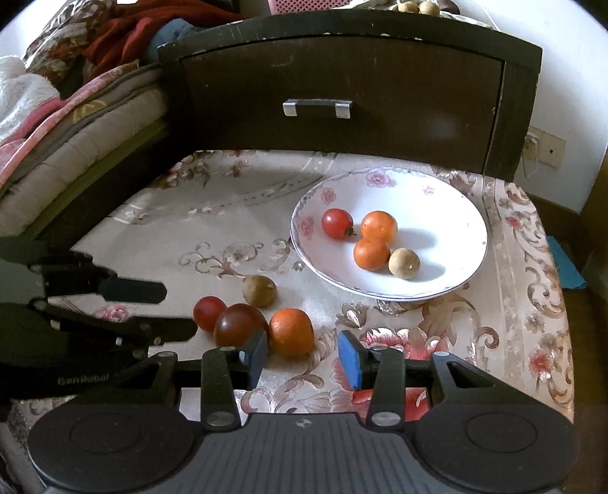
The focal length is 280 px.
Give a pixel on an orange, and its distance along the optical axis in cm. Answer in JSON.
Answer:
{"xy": [291, 331], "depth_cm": 18.8}

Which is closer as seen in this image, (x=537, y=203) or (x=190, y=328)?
(x=190, y=328)

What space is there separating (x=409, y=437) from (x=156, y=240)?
0.347 m

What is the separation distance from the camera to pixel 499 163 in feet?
0.935

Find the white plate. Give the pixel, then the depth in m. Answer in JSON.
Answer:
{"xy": [448, 205], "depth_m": 0.265}

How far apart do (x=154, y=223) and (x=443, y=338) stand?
36.1 centimetres

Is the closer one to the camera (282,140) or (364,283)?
(364,283)

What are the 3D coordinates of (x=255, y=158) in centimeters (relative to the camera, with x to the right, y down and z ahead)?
(-7.8, -16.7, 40.3)

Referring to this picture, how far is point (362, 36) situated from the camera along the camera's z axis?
241 millimetres

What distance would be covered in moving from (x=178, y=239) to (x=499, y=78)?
0.432m

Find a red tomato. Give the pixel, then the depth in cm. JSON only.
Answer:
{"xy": [336, 224], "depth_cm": 26.0}

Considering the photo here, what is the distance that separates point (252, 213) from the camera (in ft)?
1.083

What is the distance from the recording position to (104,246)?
12.24 inches

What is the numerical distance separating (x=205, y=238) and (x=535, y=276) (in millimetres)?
364

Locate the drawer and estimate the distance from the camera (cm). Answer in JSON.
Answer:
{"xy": [342, 95], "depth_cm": 30.9}

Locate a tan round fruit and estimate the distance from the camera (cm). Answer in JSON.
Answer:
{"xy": [403, 262], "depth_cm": 21.6}

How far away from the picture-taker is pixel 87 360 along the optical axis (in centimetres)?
8.8

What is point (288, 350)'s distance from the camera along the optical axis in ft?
0.624

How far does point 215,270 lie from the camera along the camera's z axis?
0.275 meters

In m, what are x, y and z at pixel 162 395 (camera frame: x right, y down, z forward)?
(-0.037, 0.033, 0.061)

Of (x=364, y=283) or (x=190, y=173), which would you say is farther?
(x=190, y=173)

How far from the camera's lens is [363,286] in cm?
22.8

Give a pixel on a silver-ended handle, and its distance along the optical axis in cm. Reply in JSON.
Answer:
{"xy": [317, 107], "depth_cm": 31.8}
